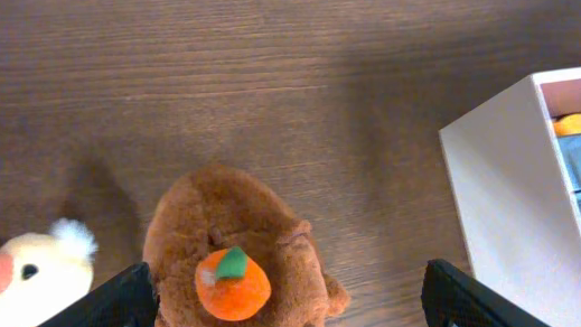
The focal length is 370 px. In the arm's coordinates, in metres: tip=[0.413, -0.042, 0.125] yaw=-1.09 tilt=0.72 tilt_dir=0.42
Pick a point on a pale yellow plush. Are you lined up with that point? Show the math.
Pale yellow plush: at (9, 295)
Going straight down, the gripper lands at: (284, 272)
Offset right in the image ≈ -0.127 m
Offset up in the image ≈ -0.014 m
Image right, in the arm's axes = (cos(yaw), sin(yaw)) = (cos(-1.09), sin(-1.09)) = (0.462, -0.887)
Image up, in the arm's axes = (-sin(yaw), cos(yaw)) = (0.887, 0.462)
Move = offset right × image right + offset up × image up = -0.127 × (0.462, -0.887) + (-0.014) × (0.887, 0.462) = (-0.071, 0.106) m
Goal = tip + move = (0.413, -0.042) + (-0.071, 0.106) = (0.342, 0.064) m
Length of the move = √((-0.071)² + 0.106²) = 0.128 m
Lined up (within 0.02 m)? 0.128 ≥ 0.02, so no
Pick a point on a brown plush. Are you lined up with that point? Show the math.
Brown plush: at (221, 212)
Going straight down, the gripper lands at: (284, 272)
Offset right in the image ≈ -0.026 m
Offset up in the image ≈ 0.023 m
Image right, in the arm's axes = (cos(yaw), sin(yaw)) = (cos(-1.09), sin(-1.09)) = (0.462, -0.887)
Image up, in the arm's axes = (-sin(yaw), cos(yaw)) = (0.887, 0.462)
Move = offset right × image right + offset up × image up = -0.026 × (0.462, -0.887) + 0.023 × (0.887, 0.462) = (0.008, 0.034) m
Goal = tip + move = (0.413, -0.042) + (0.008, 0.034) = (0.421, -0.008) m
Length of the move = √(0.008² + 0.034²) = 0.035 m
Lined up (within 0.02 m)? 0.035 ≥ 0.02, so no
